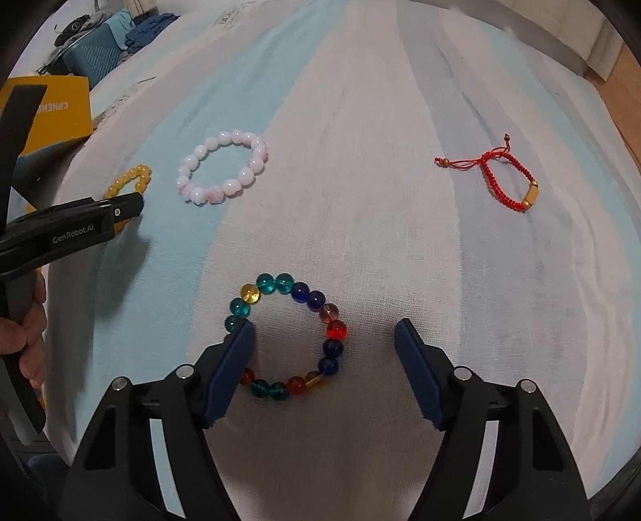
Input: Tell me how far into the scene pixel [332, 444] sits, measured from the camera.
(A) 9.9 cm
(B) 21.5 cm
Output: A
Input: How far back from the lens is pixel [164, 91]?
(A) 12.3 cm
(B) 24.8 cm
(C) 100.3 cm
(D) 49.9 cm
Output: B
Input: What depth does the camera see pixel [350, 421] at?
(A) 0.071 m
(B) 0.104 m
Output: B
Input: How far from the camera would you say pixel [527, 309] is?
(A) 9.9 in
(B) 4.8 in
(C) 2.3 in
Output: B
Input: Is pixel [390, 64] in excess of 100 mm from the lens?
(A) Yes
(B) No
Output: A
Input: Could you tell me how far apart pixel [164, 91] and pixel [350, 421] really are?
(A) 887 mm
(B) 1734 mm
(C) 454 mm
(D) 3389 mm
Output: C
